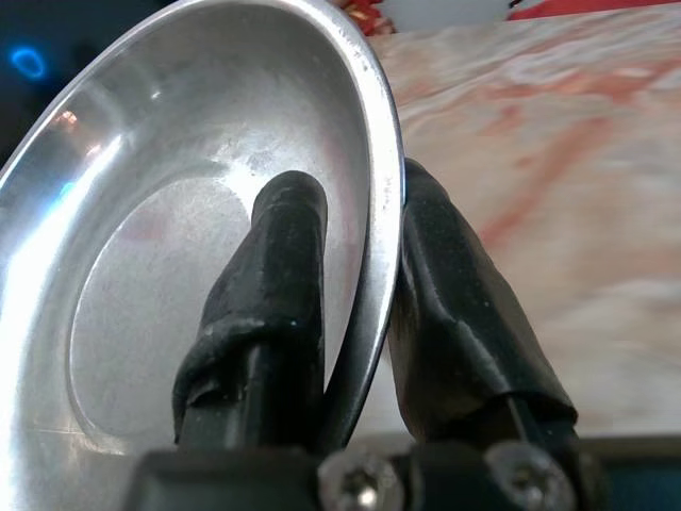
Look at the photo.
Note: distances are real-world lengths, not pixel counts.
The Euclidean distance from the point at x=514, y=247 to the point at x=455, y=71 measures thirty-two centimetres.
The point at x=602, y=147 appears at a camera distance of twenty-eight centimetres.
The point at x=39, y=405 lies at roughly fifteen centimetres from the camera.
